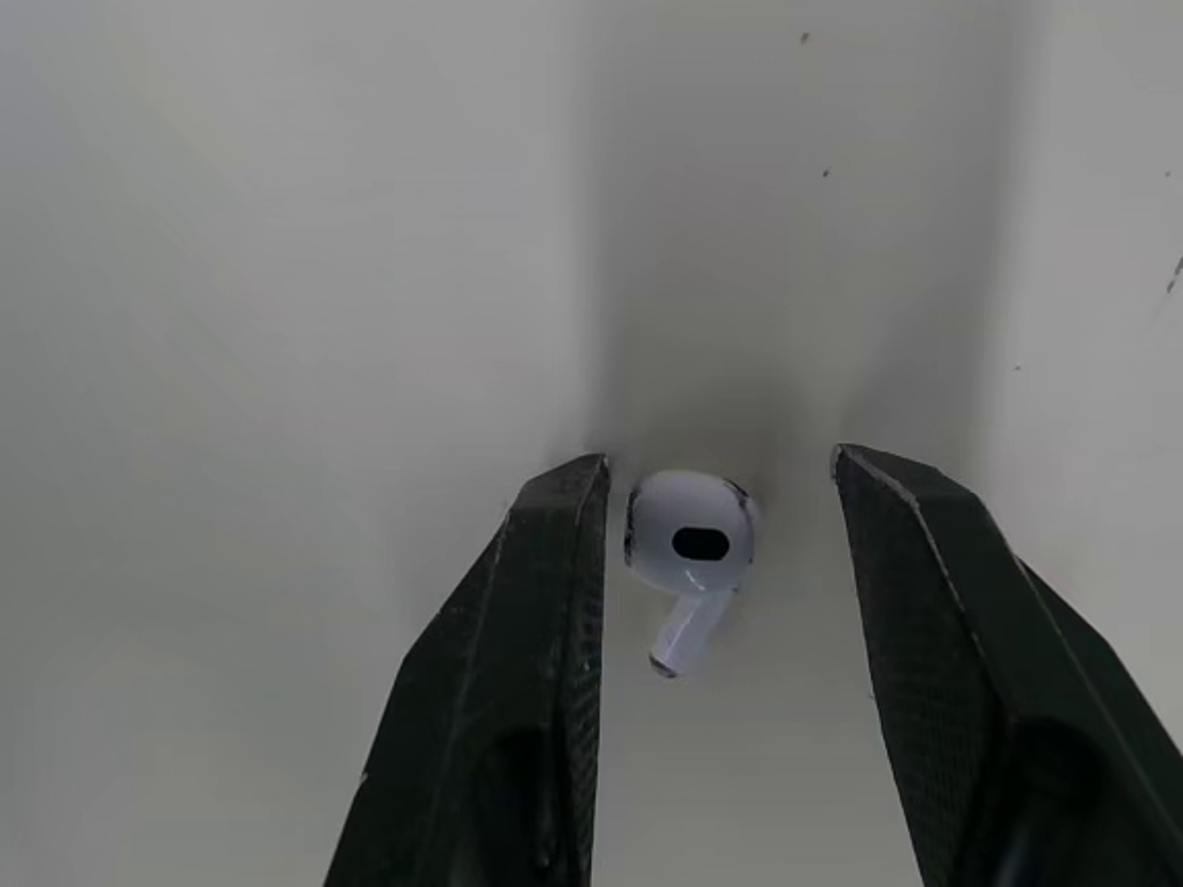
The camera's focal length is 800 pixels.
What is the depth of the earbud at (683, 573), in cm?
10.9
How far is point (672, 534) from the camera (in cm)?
10.6
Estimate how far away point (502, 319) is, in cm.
9.9
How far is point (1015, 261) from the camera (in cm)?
9.9
